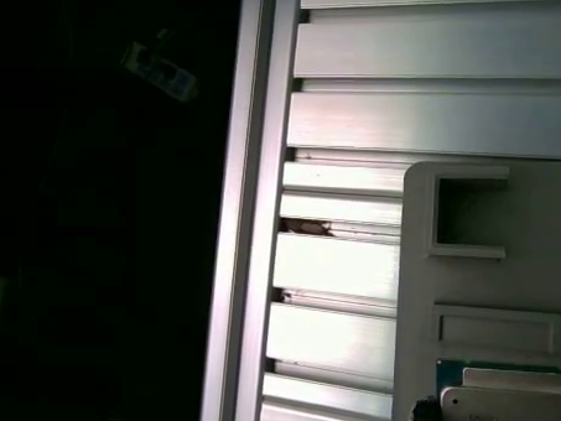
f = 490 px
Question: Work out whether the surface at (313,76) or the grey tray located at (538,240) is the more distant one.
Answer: surface at (313,76)

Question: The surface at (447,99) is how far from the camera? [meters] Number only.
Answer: 0.234

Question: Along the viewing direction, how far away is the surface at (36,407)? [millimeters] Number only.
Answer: 1297

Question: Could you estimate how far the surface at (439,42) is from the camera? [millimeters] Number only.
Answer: 239

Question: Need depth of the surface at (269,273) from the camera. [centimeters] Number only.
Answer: 25.3

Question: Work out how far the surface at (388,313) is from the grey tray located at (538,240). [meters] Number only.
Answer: 0.075

